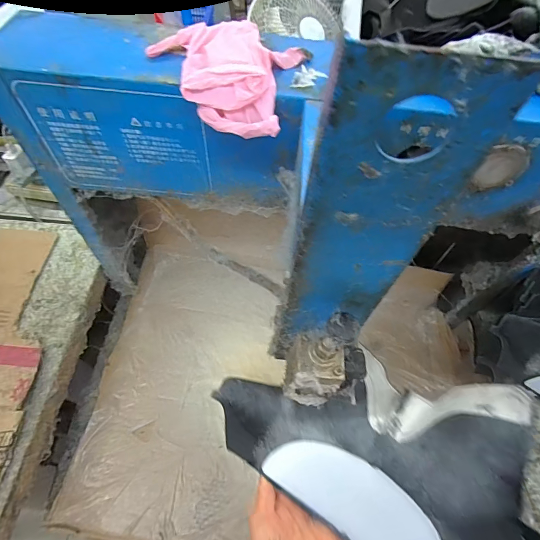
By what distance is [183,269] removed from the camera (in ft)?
2.33

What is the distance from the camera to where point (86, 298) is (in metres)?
0.58

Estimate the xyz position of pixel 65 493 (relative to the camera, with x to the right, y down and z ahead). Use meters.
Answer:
(-0.306, 0.333, 0.514)

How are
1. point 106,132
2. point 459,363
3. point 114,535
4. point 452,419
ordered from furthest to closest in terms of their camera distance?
point 459,363 → point 114,535 → point 106,132 → point 452,419

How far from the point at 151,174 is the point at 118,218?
0.817ft

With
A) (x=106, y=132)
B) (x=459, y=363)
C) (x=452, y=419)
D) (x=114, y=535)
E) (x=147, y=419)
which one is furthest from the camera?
(x=459, y=363)

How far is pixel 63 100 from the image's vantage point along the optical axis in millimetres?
335

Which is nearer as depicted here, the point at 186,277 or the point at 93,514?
the point at 93,514

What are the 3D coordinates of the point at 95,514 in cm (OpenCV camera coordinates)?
(-25.6, 35.9, 50.5)

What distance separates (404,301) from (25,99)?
2.156ft

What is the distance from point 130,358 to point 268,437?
0.34 m

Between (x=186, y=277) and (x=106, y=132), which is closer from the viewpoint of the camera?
(x=106, y=132)

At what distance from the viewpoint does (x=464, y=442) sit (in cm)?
30.6

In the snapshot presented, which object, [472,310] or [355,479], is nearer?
[355,479]

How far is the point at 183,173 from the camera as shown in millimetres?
401

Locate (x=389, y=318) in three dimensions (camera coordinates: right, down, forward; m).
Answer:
(0.236, 0.097, 0.682)

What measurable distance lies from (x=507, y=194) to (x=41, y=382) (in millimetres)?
656

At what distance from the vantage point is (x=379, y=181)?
0.444 feet

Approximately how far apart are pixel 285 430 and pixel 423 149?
13.09 inches

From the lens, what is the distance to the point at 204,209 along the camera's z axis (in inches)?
17.54

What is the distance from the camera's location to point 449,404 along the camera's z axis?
0.34 meters

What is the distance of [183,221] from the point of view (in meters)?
0.44

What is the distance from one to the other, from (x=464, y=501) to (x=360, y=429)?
0.11 meters
